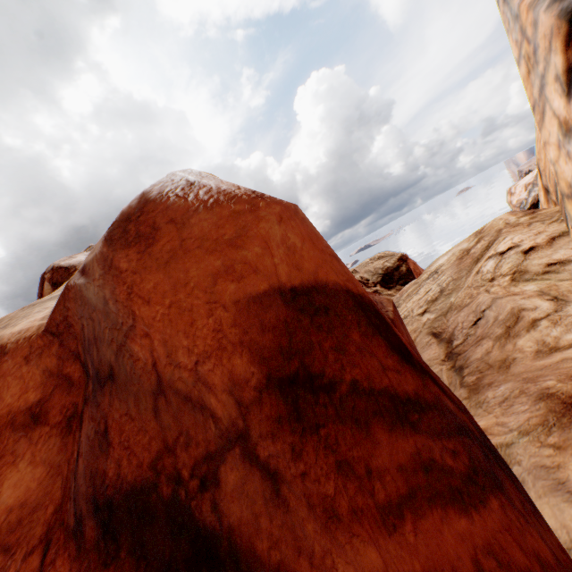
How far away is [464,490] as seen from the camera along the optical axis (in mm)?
1286

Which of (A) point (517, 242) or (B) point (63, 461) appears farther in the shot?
(A) point (517, 242)

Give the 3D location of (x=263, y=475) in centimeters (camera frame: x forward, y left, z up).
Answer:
(140, 11, -93)

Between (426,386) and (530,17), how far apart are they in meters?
8.79

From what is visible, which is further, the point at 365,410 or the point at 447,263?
the point at 447,263

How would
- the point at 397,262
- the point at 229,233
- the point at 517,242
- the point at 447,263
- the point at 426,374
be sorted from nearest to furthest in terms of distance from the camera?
the point at 426,374 < the point at 229,233 < the point at 517,242 < the point at 447,263 < the point at 397,262

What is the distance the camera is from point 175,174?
2674 mm

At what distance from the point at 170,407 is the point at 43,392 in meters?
2.89

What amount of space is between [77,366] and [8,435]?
52.2 inches

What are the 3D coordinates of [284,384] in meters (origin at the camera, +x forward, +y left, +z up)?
(1.48, 0.01, -0.51)

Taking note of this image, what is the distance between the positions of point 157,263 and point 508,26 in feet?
35.2

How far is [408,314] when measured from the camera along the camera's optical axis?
629 inches

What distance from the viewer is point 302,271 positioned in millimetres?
1812

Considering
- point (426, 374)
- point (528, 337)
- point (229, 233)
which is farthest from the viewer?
point (528, 337)

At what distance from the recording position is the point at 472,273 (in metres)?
13.0

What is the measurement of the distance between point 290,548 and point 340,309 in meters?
1.16

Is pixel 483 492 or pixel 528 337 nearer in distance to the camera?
pixel 483 492

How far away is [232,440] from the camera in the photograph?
155 cm

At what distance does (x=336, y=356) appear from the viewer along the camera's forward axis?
1.56 metres

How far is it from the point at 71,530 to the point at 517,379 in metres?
8.23

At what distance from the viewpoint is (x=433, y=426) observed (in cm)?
146

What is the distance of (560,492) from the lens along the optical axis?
13.5ft

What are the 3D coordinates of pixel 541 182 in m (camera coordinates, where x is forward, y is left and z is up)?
(14.00, -12.49, 5.05)
